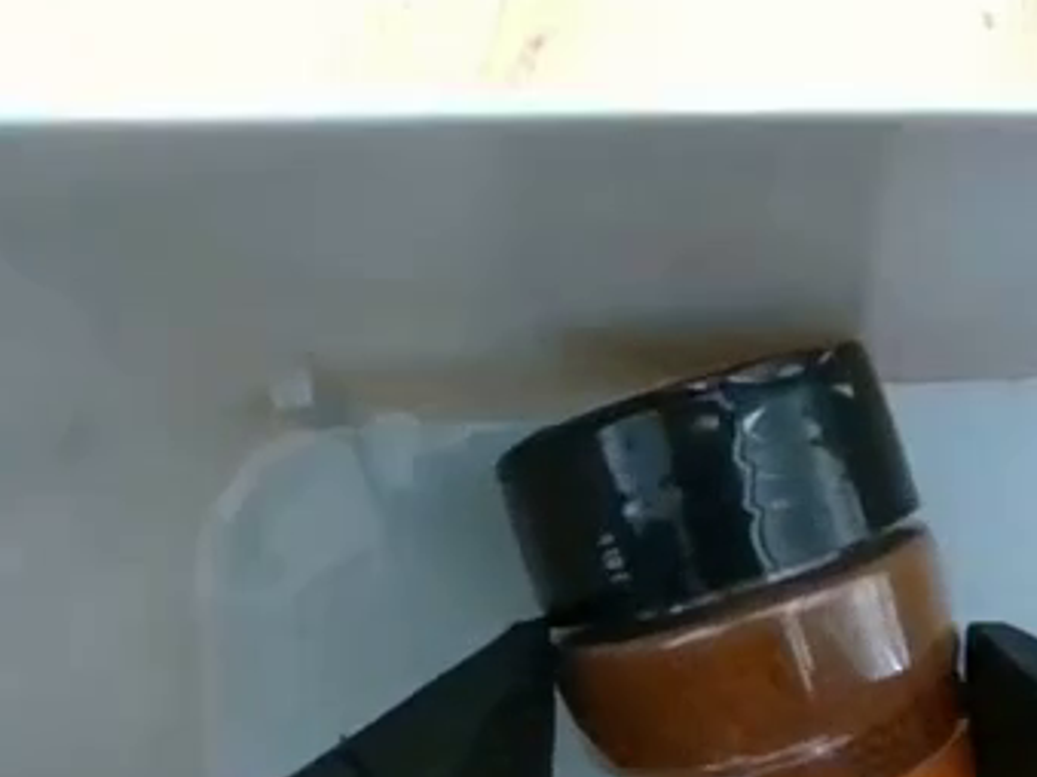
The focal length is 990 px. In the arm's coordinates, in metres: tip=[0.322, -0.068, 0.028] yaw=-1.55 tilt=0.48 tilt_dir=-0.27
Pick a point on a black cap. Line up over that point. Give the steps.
Black cap: pixel (729, 475)
Spot straight below the gripper: (760, 656)
Error right in the picture ≈ -0.008 m
Error up in the picture ≈ 0.018 m
Picture right, in the arm's axes = (cos(yaw), sin(yaw)) = (cos(-1.55), sin(-1.55)) = (0.021, -1.000)
Picture up, in the arm's axes = (-sin(yaw), cos(yaw)) = (1.000, 0.021)
Move = error right * picture right + error up * picture up = -0.008 * (0.021, -1.000) + 0.018 * (1.000, 0.021) = (0.018, 0.008) m
Goal = tip + move = (0.322, -0.068) + (0.018, 0.008) = (0.340, -0.060) m
Distance to move = sqrt(0.018^2 + 0.008^2) = 0.01970 m
Lined up before the move (within 0.02 m)? 0.01970 < 0.02, so yes
